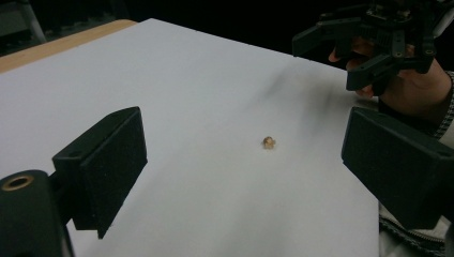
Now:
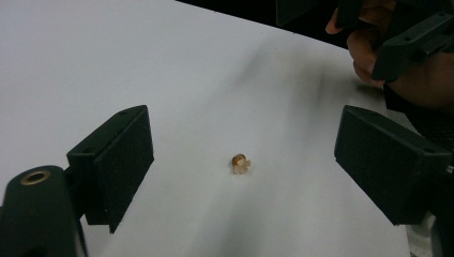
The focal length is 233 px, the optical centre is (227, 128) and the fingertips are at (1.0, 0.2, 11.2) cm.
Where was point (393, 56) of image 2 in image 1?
[357, 77]
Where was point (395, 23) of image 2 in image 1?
[372, 55]
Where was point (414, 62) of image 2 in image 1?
[369, 81]
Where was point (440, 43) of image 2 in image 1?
[383, 70]
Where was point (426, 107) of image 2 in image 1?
[410, 115]
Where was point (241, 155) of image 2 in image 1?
[269, 137]
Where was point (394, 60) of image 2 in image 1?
[359, 78]
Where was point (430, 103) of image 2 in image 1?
[411, 111]
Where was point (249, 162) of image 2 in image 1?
[274, 142]
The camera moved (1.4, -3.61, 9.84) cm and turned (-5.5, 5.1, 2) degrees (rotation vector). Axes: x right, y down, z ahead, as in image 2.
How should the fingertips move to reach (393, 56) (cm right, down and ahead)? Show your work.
Same point in image 1: (357, 77)
Lens distortion: small
Corrected for the turn = (357, 77) rotated by (5.5, -5.1, -2) degrees = (332, 52)
Disparity in x = 332 - 393 = -61 px
Pixels from centre = 332 - 227 = 105 px
Depth = (focal length * move right - pixels from centre * move ahead) / disparity = (233 * 1.4 - 105 * 9.84) / (-61) = (326.2 - 1033.2) / (-61) = -707 / (-61) = 11.6 cm
Right of the camera = (x - centre x) * depth / focal length = (393 - 227) * 11.6 / 233 = 8.3 cm
Down from the camera = (y - centre y) * depth / focal length = (56 - 128) * 11.6 / 233 = -3.6 cm
Offset = (right, down, depth) - fingertips = (8.3, -3.6, 11.6) - (1.0, 0.2, 11.2) = (7.3, -3.8, 0.4) cm
Between the fingers? no
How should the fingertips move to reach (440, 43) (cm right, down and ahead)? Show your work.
Same point in image 1: (383, 70)
Lens distortion: small
Corrected for the turn = (383, 70) rotated by (5.5, -5.1, -2) degrees = (356, 44)
Disparity in x = 356 - 440 = -84 px
Pixels from centre = 356 - 227 = 129 px
Depth = (focal length * move right - pixels from centre * move ahead) / disparity = (233 * 1.4 - 129 * 9.84) / (-84) = (326.2 - 1269.36) / (-84) = -943.16 / (-84) = 11.2 cm
Right of the camera = (x - centre x) * depth / focal length = (440 - 227) * 11.2 / 233 = 10.2 cm
Down from the camera = (y - centre y) * depth / focal length = (43 - 128) * 11.2 / 233 = -4.1 cm
Offset = (right, down, depth) - fingertips = (10.2, -4.1, 11.2) - (1.0, 0.2, 11.2) = (9.2, -4.3, 0.0) cm
Between the fingers? no
